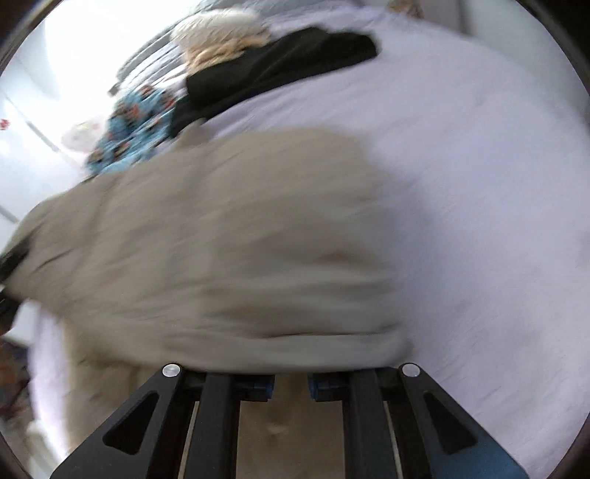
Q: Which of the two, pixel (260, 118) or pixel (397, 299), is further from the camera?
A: Looks like pixel (260, 118).
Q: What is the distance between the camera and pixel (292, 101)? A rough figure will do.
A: Its depth is about 0.31 meters.
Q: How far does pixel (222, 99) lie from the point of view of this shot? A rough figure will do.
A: Depth: 0.39 meters.
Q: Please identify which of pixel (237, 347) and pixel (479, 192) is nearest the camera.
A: Pixel (237, 347) sits closer.
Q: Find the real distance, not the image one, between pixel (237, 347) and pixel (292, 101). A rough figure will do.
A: Somewhere around 0.37 meters.
